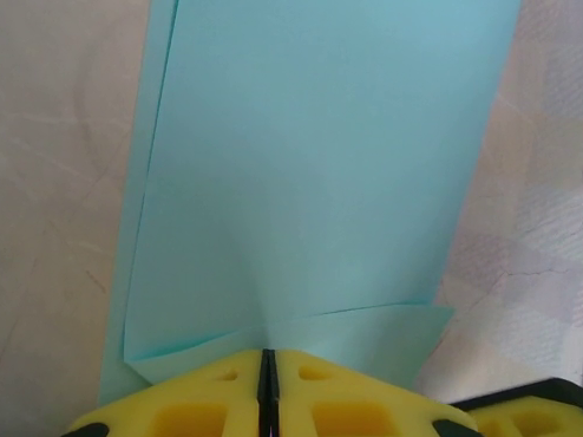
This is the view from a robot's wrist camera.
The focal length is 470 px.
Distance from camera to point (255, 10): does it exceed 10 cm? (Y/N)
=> N
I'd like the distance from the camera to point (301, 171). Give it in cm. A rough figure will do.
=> 9 cm
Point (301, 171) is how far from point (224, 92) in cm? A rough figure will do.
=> 2 cm
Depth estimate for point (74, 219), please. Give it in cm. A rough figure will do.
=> 6 cm
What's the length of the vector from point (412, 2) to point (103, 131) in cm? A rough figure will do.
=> 7 cm
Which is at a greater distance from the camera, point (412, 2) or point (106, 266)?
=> Point (412, 2)
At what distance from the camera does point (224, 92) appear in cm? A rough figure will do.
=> 7 cm
